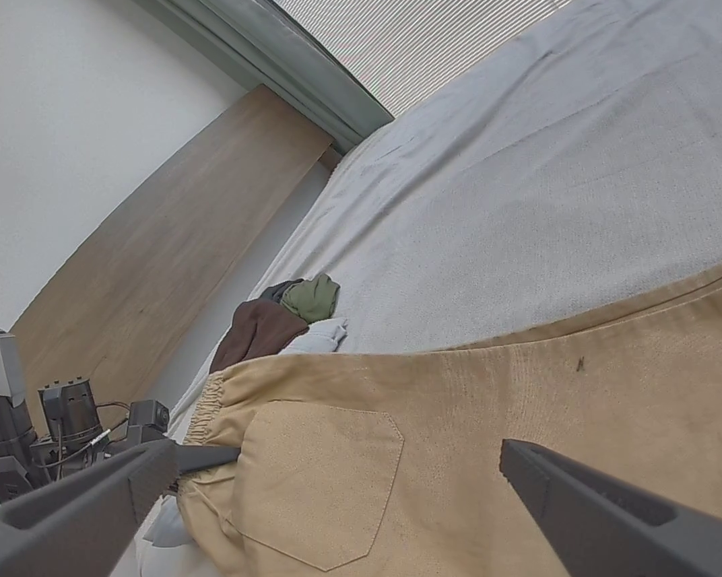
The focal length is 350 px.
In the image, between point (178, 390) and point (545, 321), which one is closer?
point (545, 321)

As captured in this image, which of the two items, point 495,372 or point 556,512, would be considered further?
point 495,372

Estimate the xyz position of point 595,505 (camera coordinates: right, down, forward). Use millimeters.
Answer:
(47, 44, 57)

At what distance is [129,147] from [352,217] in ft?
2.684

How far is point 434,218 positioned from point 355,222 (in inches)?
10.67

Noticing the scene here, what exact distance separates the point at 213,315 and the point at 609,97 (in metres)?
1.029

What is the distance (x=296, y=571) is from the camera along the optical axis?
20.0cm

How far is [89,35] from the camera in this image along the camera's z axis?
0.883m

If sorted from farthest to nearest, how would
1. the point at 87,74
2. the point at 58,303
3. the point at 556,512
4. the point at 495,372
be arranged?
the point at 87,74 > the point at 58,303 > the point at 495,372 > the point at 556,512

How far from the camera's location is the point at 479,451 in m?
0.201

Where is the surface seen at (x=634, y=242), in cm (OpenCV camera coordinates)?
(20.4, -3.2, 22.1)

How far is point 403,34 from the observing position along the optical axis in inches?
40.18

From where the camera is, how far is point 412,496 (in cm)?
21.6

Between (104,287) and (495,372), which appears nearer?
(495,372)

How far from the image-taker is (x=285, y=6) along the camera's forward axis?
108.2 centimetres

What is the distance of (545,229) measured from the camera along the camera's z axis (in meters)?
0.305

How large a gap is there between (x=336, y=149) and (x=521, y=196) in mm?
1192

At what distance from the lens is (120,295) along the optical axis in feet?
2.718

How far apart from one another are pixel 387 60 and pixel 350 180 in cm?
51.8

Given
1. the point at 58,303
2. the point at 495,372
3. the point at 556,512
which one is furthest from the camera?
the point at 58,303

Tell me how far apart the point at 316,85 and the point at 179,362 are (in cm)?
106.5

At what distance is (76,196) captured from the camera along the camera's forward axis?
2.692 feet

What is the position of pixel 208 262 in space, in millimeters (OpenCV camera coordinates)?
(-460, -75, 993)
